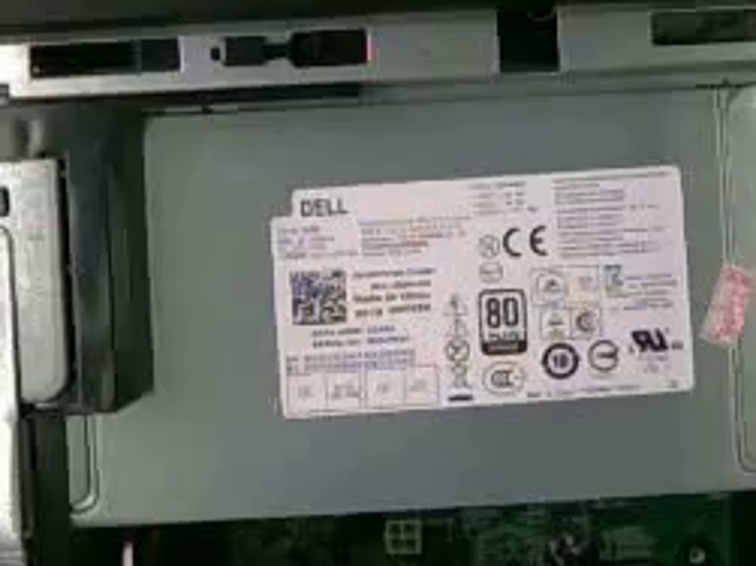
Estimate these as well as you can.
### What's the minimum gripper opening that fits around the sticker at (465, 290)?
4.2 cm

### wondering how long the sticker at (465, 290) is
7.7 cm

